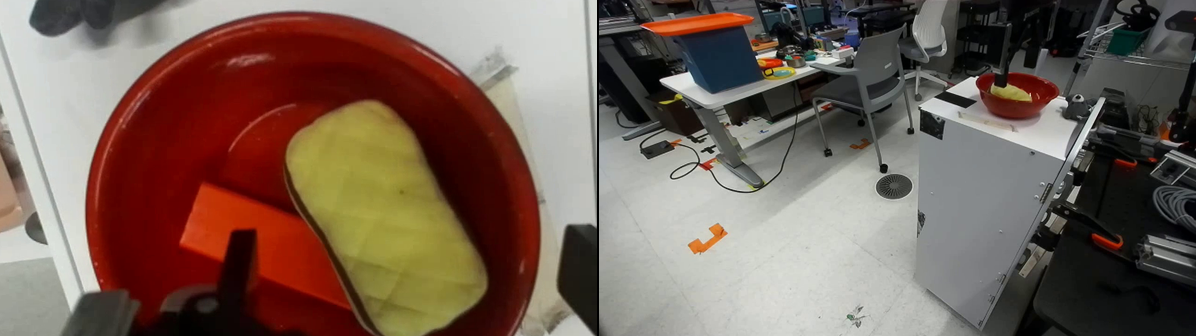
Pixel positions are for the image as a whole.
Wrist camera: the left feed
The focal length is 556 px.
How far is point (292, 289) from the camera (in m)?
0.244
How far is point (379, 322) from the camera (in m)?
0.188
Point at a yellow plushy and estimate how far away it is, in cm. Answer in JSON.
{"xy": [383, 219], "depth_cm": 18.8}
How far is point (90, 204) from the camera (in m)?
0.207
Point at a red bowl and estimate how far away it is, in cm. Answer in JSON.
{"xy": [321, 31], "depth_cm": 17.7}
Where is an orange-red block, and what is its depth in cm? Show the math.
Position in the image: (298, 258)
Edges: (263, 280), (289, 213)
Apparent size = √((289 - 263)² + (280 - 213)²) = 72 px
Actual size ≈ 3.0 cm
Distance from the camera = focal length × actual size / apparent size = 556 × 3.0 / 72 = 23.2 cm
